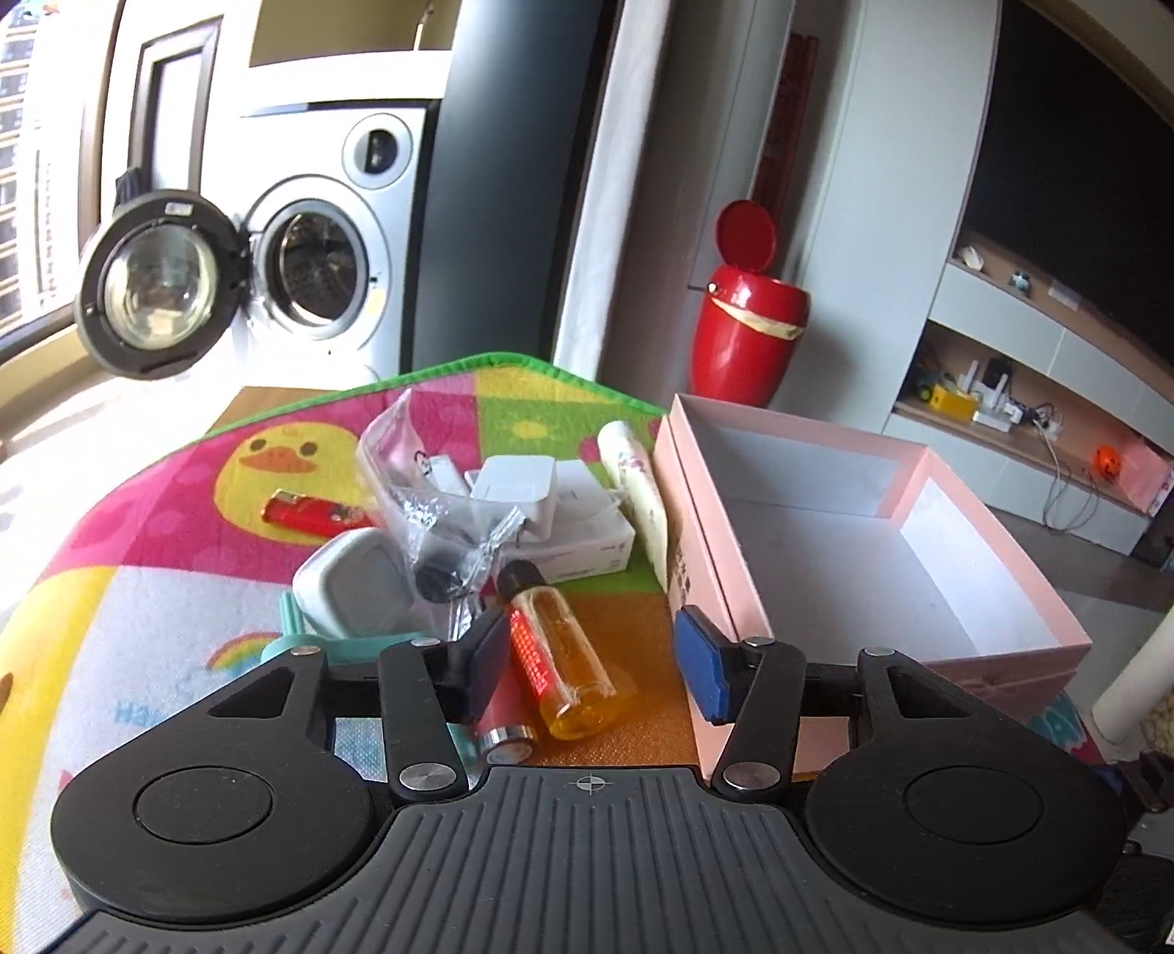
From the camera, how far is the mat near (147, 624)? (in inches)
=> ~6.8 inches
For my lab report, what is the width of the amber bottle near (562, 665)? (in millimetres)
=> ~27 millimetres
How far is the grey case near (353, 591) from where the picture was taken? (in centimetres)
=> ~18.9 centimetres
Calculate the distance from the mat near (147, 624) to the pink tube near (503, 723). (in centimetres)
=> ~16.2 centimetres
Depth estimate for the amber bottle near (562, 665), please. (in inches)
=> ~7.4 inches
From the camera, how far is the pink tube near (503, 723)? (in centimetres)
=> ~17.1 centimetres
